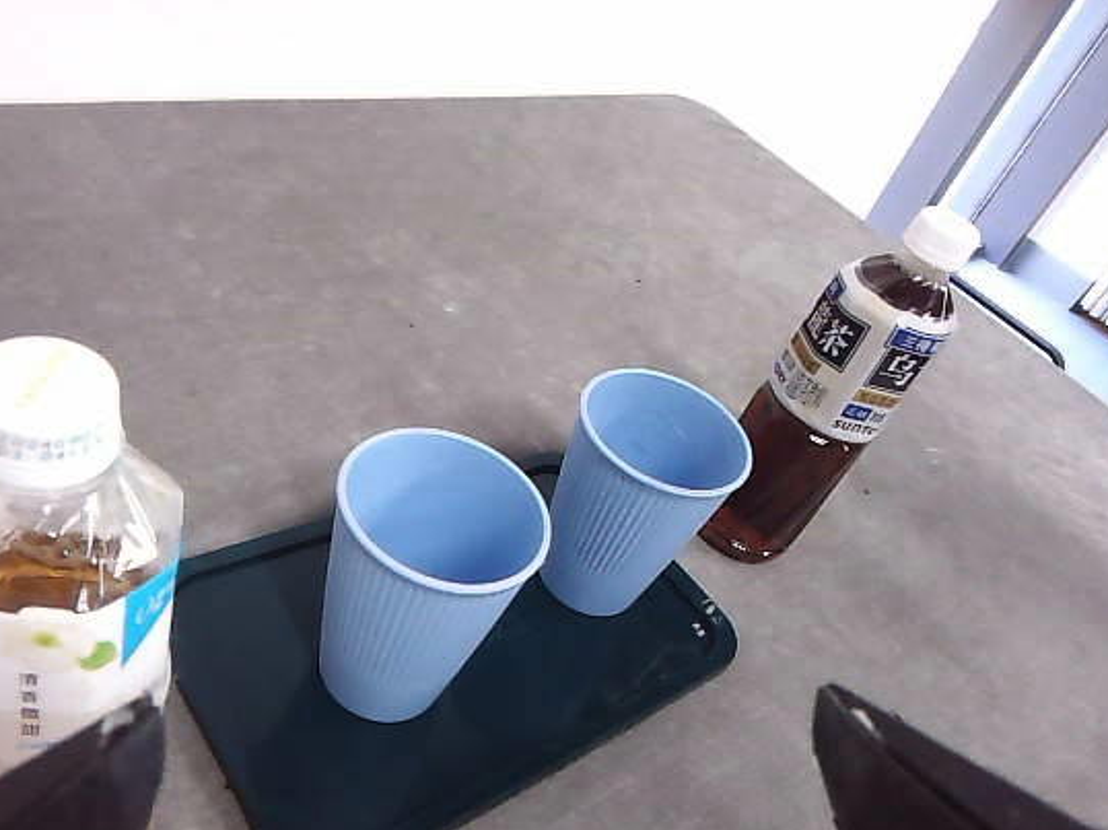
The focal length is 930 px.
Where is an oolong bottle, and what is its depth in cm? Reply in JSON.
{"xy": [839, 390], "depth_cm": 46.8}
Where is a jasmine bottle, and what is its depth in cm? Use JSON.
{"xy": [33, 565], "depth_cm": 20.7}
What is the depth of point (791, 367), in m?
0.483
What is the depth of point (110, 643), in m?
0.221
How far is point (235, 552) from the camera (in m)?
0.435
